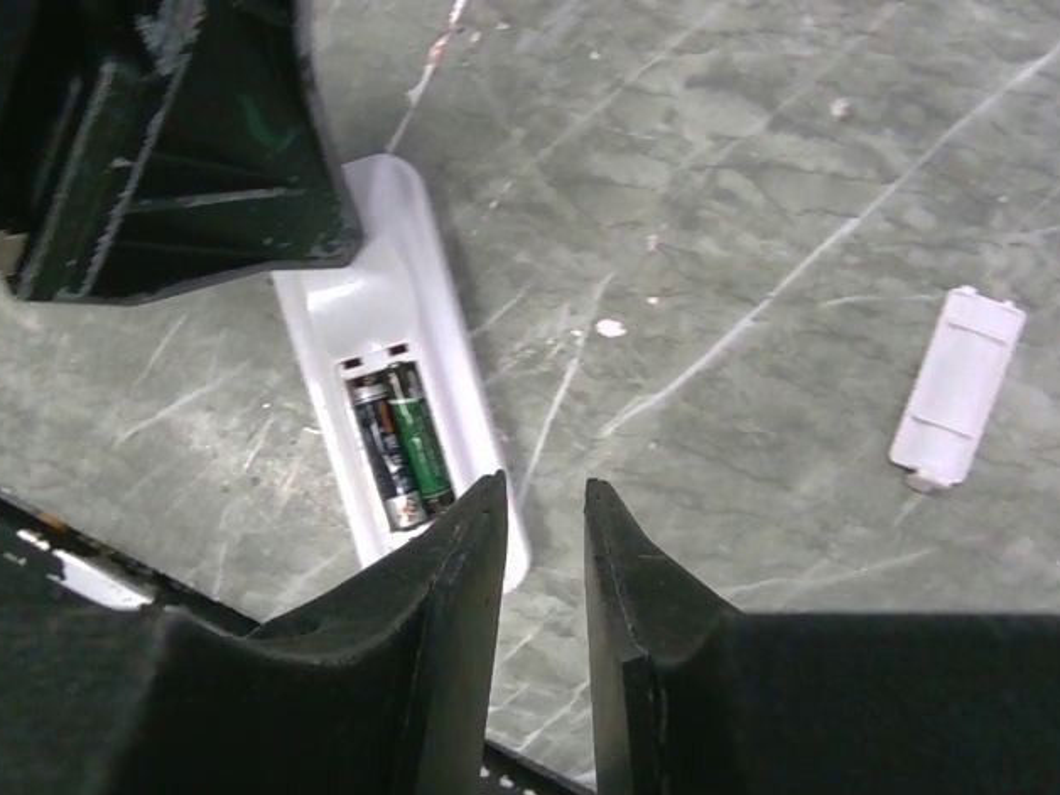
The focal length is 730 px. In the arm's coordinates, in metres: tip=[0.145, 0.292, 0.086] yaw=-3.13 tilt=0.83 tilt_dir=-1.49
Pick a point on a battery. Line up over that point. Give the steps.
Battery: at (370, 395)
Spot straight below the gripper: (570, 452)
Gap right in the image ~ -0.055 m
Gap up in the image ~ 0.019 m
Image right, in the arm's axes = (cos(yaw), sin(yaw)) = (cos(-3.13), sin(-3.13)) = (-1.000, -0.012)
Image up, in the arm's axes = (-sin(yaw), cos(yaw)) = (0.012, -1.000)
Move = gap right * image right + gap up * image up = -0.055 * (-1.000, -0.012) + 0.019 * (0.012, -1.000) = (0.055, -0.018) m
New position = tip + move = (0.145, 0.292) + (0.055, -0.018) = (0.200, 0.274) m
Distance to move = sqrt(0.055**2 + (-0.018)**2) = 0.058 m
Lined up before the move (within 0.02 m)? 0.058 >= 0.02, so no
